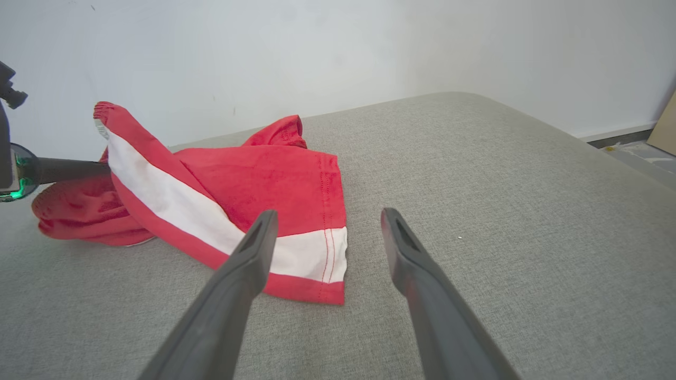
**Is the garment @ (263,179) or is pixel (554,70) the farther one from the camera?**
pixel (554,70)

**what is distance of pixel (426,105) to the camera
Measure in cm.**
42

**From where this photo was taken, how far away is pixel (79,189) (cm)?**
23

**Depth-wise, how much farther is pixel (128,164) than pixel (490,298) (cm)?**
5

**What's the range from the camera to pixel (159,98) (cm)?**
57

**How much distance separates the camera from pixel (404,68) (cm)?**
60

